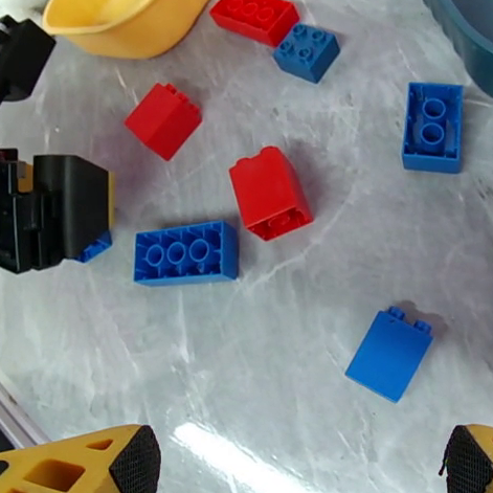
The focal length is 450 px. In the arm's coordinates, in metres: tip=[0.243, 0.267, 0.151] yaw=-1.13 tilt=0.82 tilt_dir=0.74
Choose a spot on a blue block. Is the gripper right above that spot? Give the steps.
Blue block: at (389, 356)
Going straight down, the gripper lands at: (384, 399)
Gap right in the image: about 0.005 m
Gap up in the image: about 0.024 m
Image right, in the arm's axes = (cos(yaw), sin(yaw)) = (cos(-1.13), sin(-1.13)) = (0.427, -0.904)
Image up, in the arm's axes = (-sin(yaw), cos(yaw)) = (0.904, 0.427)
Move = gap right * image right + gap up * image up = 0.005 * (0.427, -0.904) + 0.024 * (0.904, 0.427) = (0.024, 0.006) m
New position = tip + move = (0.243, 0.267) + (0.024, 0.006) = (0.267, 0.273) m
Distance to move = sqrt(0.024^2 + 0.006^2) = 0.025 m
Lined up (within 0.02 m)? 0.025 >= 0.02, so no
